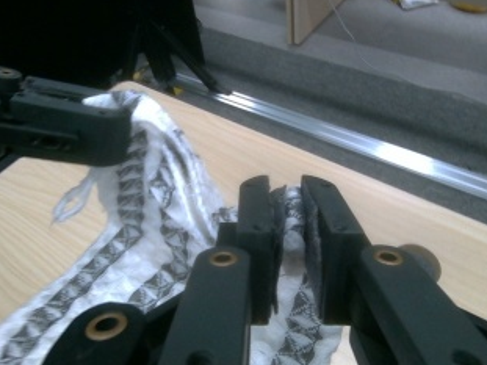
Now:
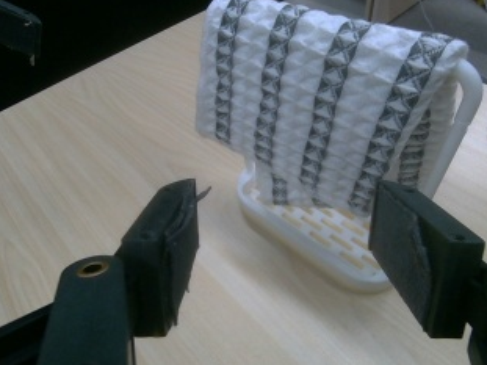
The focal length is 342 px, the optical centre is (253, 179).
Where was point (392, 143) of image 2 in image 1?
out of view
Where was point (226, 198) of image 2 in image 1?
out of view
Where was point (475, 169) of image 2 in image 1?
hidden
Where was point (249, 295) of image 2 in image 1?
out of view
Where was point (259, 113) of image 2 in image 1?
out of view
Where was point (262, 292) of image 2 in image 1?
out of view
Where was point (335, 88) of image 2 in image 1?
out of view
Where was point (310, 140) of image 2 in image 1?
out of view
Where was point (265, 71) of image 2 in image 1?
out of view
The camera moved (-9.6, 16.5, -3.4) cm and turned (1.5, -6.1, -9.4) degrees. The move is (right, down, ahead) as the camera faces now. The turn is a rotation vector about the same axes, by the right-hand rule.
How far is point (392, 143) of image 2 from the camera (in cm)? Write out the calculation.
Same point in image 1: out of view, so can't triangulate
Depth ≈ 17.1 cm
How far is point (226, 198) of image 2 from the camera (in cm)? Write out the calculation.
Same point in image 1: out of view, so can't triangulate
Depth ≈ 35.0 cm
